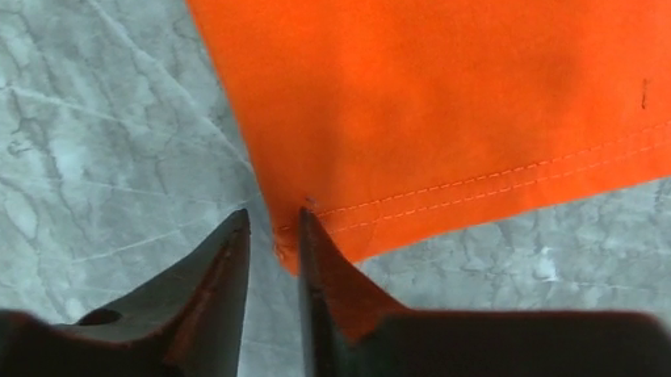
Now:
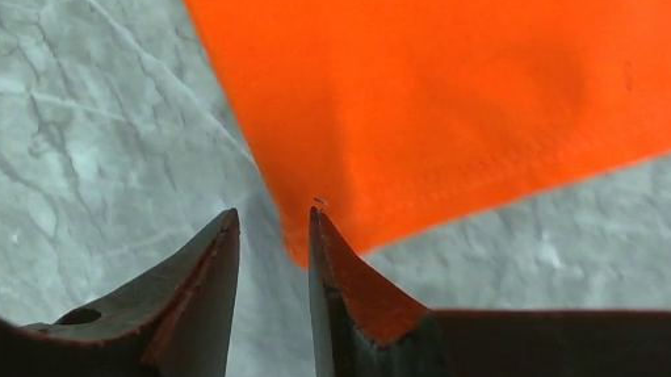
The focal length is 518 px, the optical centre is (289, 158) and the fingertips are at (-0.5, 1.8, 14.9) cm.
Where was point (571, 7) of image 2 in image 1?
[594, 19]
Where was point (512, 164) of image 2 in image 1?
[517, 179]
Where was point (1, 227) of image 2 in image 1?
out of view
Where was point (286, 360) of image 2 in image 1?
[274, 365]
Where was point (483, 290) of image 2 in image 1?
[478, 302]
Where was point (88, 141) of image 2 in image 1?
[74, 140]
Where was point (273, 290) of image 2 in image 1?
[264, 297]
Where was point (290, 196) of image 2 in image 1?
[285, 202]
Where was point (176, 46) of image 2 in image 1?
[173, 45]
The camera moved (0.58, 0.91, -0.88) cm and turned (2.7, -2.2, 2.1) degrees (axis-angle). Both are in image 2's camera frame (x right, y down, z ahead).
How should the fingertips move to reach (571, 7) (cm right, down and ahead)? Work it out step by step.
Match in image 1: (594, 19)
Lens distortion: small
Without the rotation = (594, 19) rotated by (-2.7, 2.2, -2.1) degrees = (613, 30)
Disparity in x = 613 - 571 = 42 px
Pixels from centre = 613 - 289 = 324 px
Depth = (focal length * move right - pixels from centre * move ahead) / disparity = (518 * 0.58 - 324 * (-0.88)) / 42 = (300.44 - (-285.12)) / 42 = 585.56 / 42 = 13.9 cm
Right of the camera = (x - centre x) * depth / focal length = (571 - 289) * 13.9 / 518 = 7.6 cm
Down from the camera = (y - centre y) * depth / focal length = (7 - 158) * 13.9 / 518 = -4.1 cm
From the fingertips = (right, down, depth) - fingertips = (7.6, -4.1, 13.9) - (-0.5, 1.8, 14.9) = (8.1, -5.9, -1.0) cm
Would the fingertips close on that exact spot? no
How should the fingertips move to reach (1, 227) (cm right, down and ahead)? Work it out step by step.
Match in image 1: out of view, so can't triangulate
Depth by eye: about 16.3 cm
Right of the camera = (x - centre x) * depth / focal length = (1 - 289) * 16.3 / 518 = -9.1 cm
Down from the camera = (y - centre y) * depth / focal length = (227 - 158) * 16.3 / 518 = 2.2 cm
From the fingertips = (right, down, depth) - fingertips = (-9.1, 2.2, 16.3) - (-0.5, 1.8, 14.9) = (-8.6, 0.4, 1.4) cm
Would the fingertips close on that exact spot? no
